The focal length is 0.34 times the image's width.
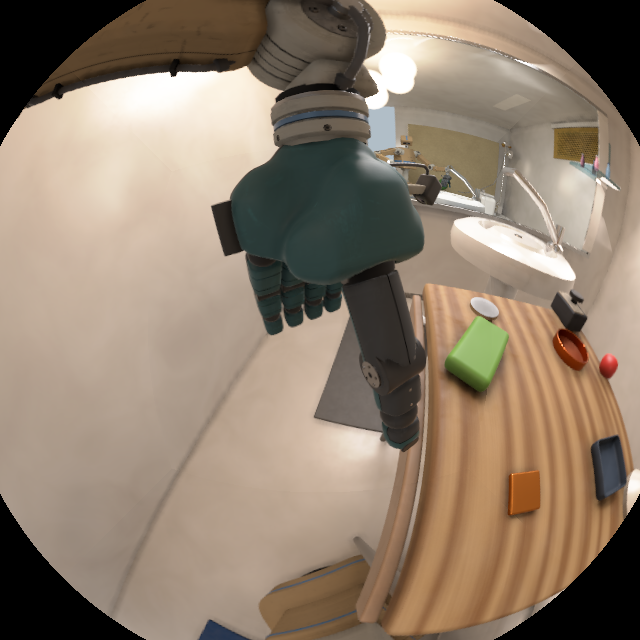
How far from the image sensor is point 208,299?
1027 mm

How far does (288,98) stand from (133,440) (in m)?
1.128

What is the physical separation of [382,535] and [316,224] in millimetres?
333

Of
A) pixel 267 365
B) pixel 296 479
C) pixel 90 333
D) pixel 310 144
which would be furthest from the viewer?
pixel 267 365

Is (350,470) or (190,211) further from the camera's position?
(350,470)

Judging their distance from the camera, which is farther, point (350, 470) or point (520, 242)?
point (350, 470)

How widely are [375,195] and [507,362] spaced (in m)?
0.354

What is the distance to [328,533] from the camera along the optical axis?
0.632m

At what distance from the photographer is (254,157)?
1.082m

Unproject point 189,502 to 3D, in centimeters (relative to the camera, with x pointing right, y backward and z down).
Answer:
(-66.6, -70.0, 93.1)

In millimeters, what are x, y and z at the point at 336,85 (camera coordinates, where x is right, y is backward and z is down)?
(9, -66, -121)

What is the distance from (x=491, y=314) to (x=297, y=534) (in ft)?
3.563

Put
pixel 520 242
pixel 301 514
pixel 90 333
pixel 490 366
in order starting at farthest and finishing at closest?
1. pixel 301 514
2. pixel 520 242
3. pixel 90 333
4. pixel 490 366

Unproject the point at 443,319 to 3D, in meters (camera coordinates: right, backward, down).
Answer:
(0.222, -0.353, -0.001)

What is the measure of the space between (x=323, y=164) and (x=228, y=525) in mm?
1250

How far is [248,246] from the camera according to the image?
0.109 m

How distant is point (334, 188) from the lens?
8.4 cm

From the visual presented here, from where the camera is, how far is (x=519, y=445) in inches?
6.28

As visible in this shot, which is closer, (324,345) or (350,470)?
(350,470)

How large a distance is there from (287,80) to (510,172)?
106.7 cm

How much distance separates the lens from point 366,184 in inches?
3.10

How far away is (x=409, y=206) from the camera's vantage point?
9.2 centimetres

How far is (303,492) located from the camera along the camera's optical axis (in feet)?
2.618
